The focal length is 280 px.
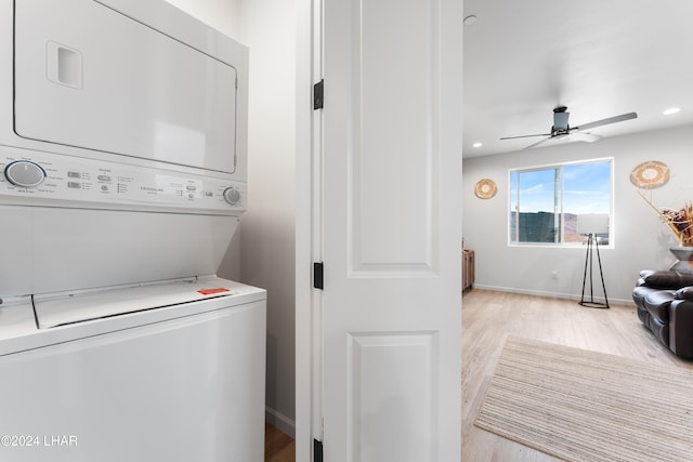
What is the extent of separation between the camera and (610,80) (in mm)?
2717

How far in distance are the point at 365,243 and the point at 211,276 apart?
34.1 inches

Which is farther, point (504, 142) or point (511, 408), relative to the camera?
point (504, 142)

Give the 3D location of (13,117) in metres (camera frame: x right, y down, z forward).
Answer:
(-0.93, -0.32, 0.78)

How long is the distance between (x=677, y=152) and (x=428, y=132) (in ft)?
17.7

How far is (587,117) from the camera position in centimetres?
366

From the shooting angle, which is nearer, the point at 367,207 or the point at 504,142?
the point at 367,207

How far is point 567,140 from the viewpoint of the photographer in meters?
4.41

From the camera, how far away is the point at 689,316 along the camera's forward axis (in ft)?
8.23

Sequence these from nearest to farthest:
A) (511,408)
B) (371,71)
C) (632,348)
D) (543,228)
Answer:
(371,71), (511,408), (632,348), (543,228)

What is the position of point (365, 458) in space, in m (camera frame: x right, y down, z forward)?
(0.07, 0.84, 1.03)

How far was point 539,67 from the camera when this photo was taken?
2506 mm

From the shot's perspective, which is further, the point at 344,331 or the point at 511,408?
the point at 511,408

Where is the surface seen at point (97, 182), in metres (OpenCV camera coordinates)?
(-0.82, -0.16, 0.93)

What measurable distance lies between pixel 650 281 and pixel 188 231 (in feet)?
15.8

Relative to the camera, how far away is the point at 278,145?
1.66 m

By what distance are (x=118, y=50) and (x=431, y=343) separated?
1502 millimetres

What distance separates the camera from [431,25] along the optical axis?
1002 millimetres

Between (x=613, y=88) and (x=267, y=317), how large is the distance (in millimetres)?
3939

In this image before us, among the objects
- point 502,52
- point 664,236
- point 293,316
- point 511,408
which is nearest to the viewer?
point 293,316

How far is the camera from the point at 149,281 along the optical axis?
1220mm

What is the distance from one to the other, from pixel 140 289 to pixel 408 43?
1.41m

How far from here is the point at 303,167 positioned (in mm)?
1077
